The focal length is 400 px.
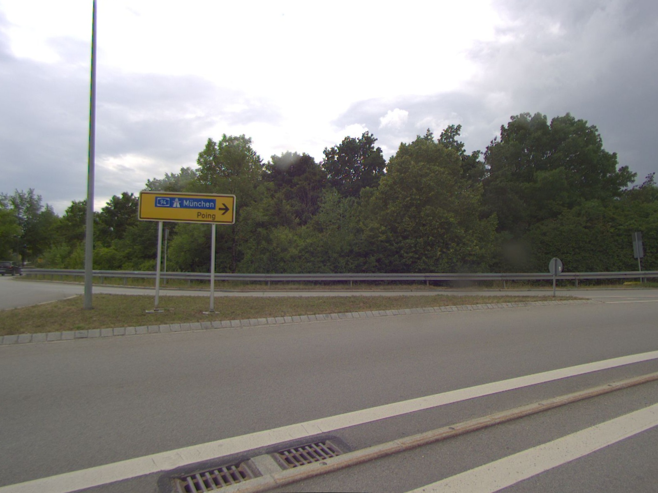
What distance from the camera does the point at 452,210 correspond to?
930 inches

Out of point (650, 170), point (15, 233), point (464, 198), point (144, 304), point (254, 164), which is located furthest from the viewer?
point (15, 233)

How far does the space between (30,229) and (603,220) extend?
238 ft

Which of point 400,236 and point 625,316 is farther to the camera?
point 400,236

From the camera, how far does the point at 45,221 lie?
64240 millimetres

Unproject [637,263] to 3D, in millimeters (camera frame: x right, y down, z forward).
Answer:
(20213, 1050, 26671)

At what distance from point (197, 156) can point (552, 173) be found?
994 inches

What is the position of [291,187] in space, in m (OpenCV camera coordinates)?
(-4.00, -6.07, 43.41)

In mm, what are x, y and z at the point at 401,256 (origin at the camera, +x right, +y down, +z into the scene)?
(3917, 509, 21750)

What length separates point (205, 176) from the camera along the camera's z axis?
81.4ft

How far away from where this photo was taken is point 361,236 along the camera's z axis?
2128 cm

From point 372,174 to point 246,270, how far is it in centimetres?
2185

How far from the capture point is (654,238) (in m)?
26.5

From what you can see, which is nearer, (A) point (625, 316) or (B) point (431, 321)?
(B) point (431, 321)

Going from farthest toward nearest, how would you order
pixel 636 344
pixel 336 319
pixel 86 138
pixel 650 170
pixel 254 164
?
pixel 650 170, pixel 254 164, pixel 86 138, pixel 336 319, pixel 636 344

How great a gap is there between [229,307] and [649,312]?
10732mm

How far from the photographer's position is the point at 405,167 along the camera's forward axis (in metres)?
26.1

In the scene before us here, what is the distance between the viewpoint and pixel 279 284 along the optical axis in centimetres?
2024

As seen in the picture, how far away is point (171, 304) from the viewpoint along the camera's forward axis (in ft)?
35.7

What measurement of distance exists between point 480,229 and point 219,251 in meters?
15.7

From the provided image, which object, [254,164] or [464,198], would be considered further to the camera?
[254,164]

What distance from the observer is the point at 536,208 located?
31640 mm

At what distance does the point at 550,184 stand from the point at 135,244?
3141 centimetres
